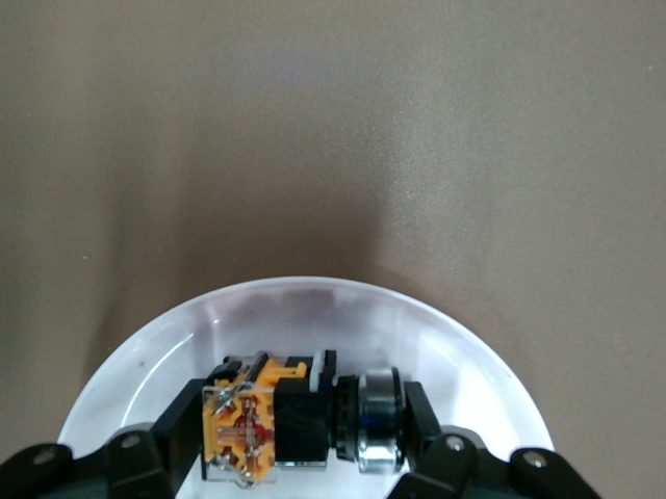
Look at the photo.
I need to know if the spot at pixel (239,412) is closer than 27 centimeters to the camera. Answer: yep
the spot at pixel (335,90) further than 7 centimeters from cam Answer: yep
depth of the orange switch located at (296,418)
I need it in cm. Answer: approximately 12.8 centimeters
Estimate the distance from the camera to the spot at pixel (458,88). I need it in cm. Answer: approximately 14.4 centimeters
